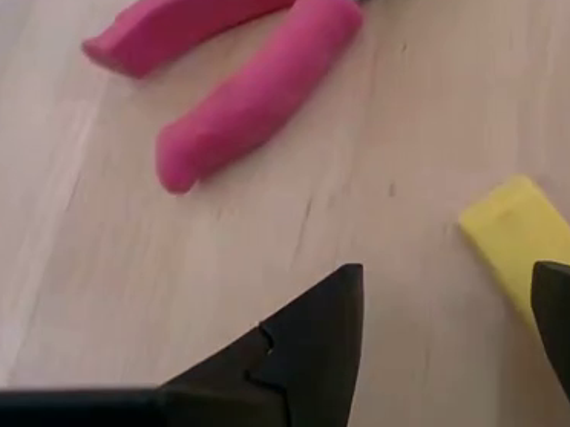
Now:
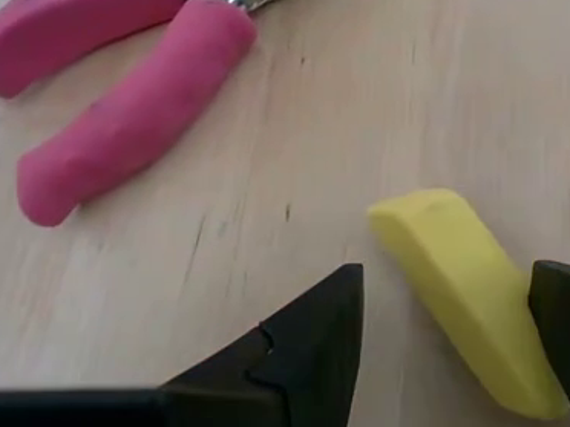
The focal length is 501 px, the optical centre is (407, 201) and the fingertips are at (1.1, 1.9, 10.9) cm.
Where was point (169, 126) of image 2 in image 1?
[281, 107]
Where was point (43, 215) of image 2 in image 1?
[176, 182]
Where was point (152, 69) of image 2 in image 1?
[269, 55]
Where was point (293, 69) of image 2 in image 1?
[394, 56]
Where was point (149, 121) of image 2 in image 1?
[265, 102]
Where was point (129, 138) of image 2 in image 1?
[248, 117]
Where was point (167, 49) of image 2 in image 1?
[284, 36]
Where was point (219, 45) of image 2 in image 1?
[329, 32]
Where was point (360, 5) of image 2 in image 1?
out of view
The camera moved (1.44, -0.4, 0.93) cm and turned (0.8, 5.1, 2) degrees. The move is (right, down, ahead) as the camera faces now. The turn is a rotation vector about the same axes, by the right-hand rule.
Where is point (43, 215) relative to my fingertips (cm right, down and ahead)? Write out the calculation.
In image 1: (176, 182)
Lens distortion: small
With the camera's turn undone = (176, 182) rotated by (-0.8, -5.1, -2) degrees = (119, 198)
Disparity in x = 119 − 43 = 76 px
Pixels from centre = 119 − 407 = -288 px
Depth = (focal length × move right − pixels from centre × move ahead) / disparity = (501 × 1.44 − (-288) × 0.93) / 76 = (721.44 − (-267.84)) / 76 = 989.28 / 76 = 13.0 cm
Right of the camera ≈ -9.6 cm
Down from the camera ≈ 0.4 cm
Offset = (right, down, depth) − fingertips = (-9.6, 0.4, 13.0) − (1.1, 1.9, 10.9) = (-10.7, -1.5, 2.1) cm
Between the fingers? no
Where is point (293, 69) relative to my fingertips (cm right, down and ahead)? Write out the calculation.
In image 1: (394, 56)
Lens distortion: small
With the camera's turn undone = (394, 56) rotated by (-0.8, -5.1, -2) degrees = (344, 64)
Disparity in x = 344 − 293 = 51 px
Pixels from centre = 344 − 407 = -63 px
Depth = (focal length × move right − pixels from centre × move ahead) / disparity = (501 × 1.44 − (-63) × 0.93) / 51 = (721.44 − (-58.59)) / 51 = 780.03 / 51 = 15.3 cm
Right of the camera = (x − centre x) × depth / focal length = (293 − 407) × 15.3 / 501 = -3.5 cm
Down from the camera = (y − centre y) × depth / focal length = (69 − 201) × 15.3 / 501 = -4.0 cm
Offset = (right, down, depth) − fingertips = (-3.5, -4.0, 15.3) − (1.1, 1.9, 10.9) = (-4.6, -5.9, 4.4) cm
Between the fingers? no
